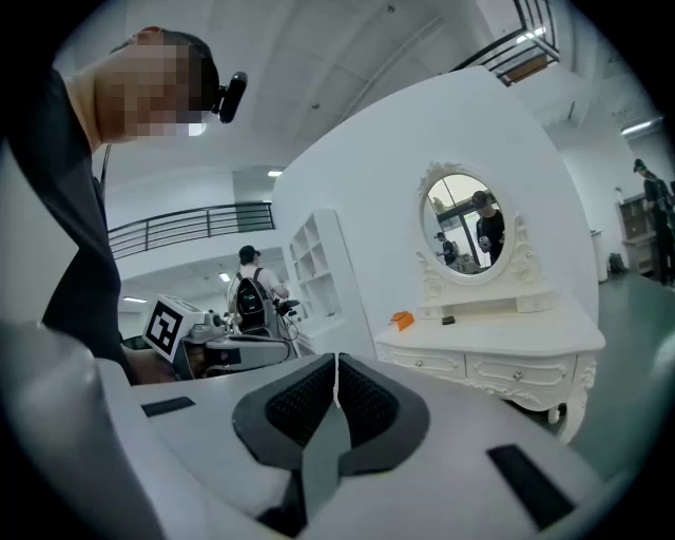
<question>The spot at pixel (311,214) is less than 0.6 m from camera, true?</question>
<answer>no</answer>
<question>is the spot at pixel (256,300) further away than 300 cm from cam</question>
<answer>no</answer>
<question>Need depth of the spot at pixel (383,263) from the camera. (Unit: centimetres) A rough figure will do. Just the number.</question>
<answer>125</answer>
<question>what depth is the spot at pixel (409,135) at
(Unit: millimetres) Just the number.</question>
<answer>782</answer>
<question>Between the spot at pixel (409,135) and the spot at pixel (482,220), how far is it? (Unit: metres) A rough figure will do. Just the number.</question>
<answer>0.69</answer>
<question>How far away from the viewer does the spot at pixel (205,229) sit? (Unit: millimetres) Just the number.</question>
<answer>2856</answer>
